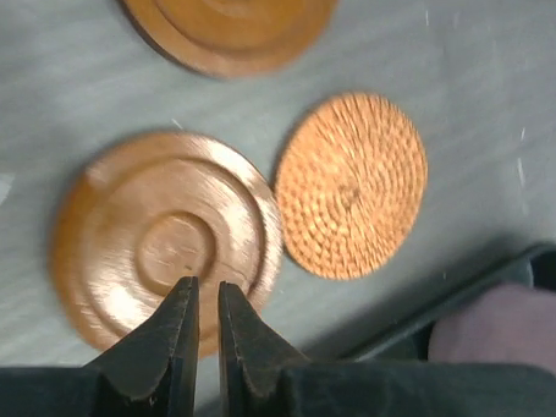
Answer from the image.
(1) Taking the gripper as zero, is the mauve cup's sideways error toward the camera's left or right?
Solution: right
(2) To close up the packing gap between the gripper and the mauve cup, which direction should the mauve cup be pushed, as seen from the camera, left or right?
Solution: left
